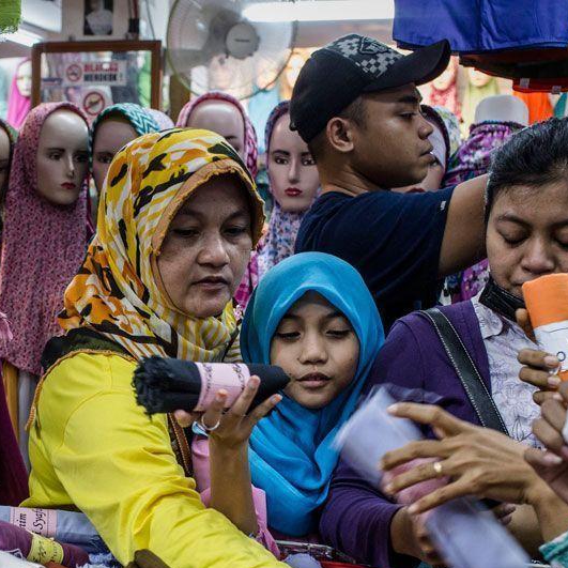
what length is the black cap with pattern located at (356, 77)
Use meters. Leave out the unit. 0.28
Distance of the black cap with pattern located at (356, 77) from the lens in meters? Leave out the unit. 2.24
